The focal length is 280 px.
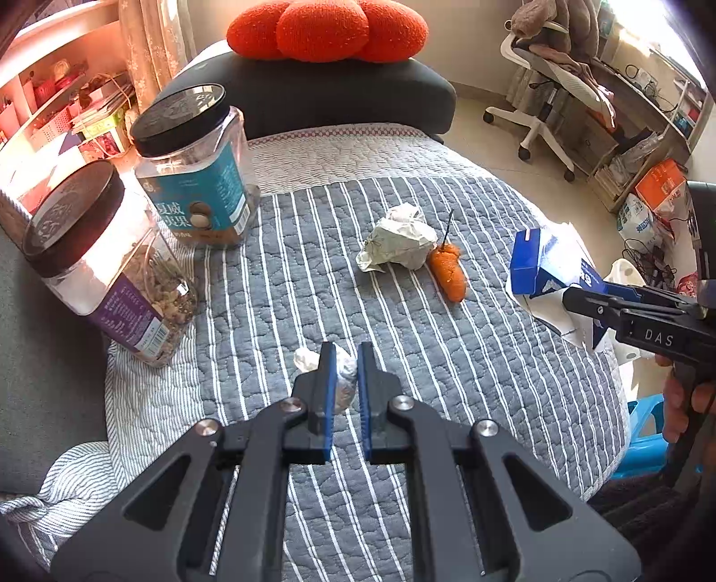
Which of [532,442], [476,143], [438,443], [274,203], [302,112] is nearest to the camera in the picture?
[438,443]

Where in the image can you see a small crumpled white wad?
(344,384)

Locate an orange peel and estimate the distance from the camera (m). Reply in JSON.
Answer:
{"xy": [447, 268], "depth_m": 0.270}

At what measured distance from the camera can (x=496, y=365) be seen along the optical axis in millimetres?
241

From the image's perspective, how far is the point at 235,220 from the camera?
25.0cm

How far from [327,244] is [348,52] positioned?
28.9 cm

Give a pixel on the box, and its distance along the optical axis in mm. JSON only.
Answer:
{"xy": [550, 264], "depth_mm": 150}

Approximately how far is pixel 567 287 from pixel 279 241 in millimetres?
269

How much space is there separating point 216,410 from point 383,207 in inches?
11.06

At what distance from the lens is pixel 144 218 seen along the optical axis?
0.15m

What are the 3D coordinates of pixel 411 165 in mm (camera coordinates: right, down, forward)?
(96, -169, 368)

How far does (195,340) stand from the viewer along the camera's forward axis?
0.23 m

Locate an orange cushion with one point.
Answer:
(326, 29)

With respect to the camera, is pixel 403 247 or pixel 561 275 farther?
pixel 403 247

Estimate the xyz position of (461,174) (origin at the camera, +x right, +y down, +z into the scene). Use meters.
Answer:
(0.179, -0.166, 0.377)

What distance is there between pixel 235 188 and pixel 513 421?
13.88 inches

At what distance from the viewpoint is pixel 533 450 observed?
0.636 feet

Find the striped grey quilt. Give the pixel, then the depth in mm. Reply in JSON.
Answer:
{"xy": [447, 381], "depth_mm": 232}

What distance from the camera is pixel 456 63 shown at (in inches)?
43.70

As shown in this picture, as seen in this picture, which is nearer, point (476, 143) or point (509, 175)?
point (509, 175)

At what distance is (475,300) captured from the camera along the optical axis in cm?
27.8

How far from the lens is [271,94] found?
0.35 metres
